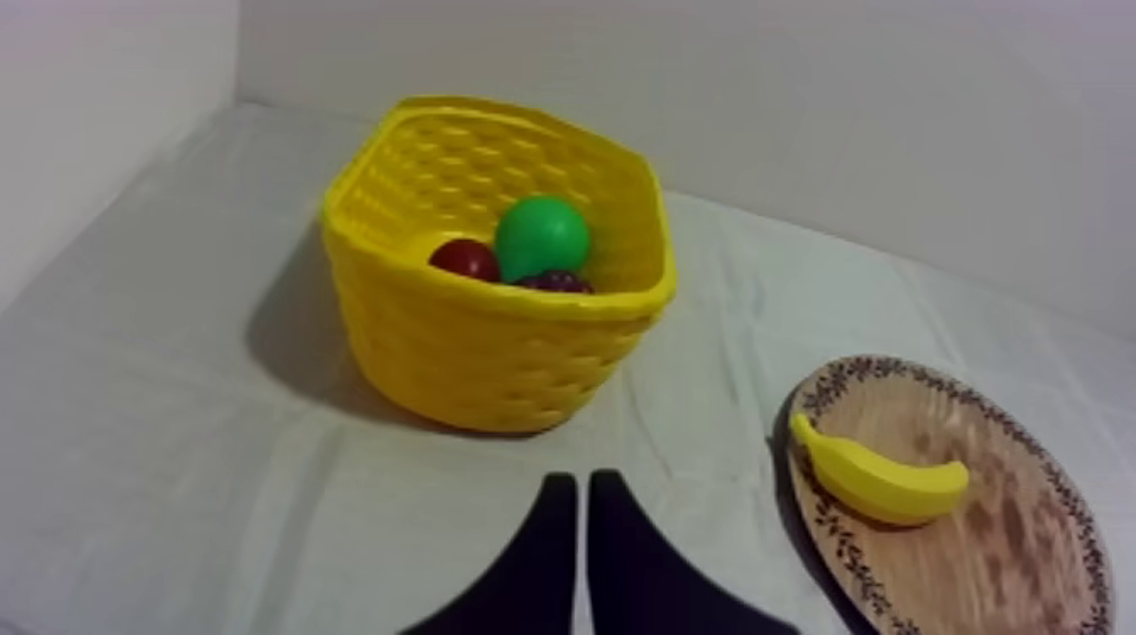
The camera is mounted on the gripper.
Output the position of the banana relative to the camera: x, y, z in metres, axes x forward, y right, z up.
Answer:
0.348, 0.184, -0.091
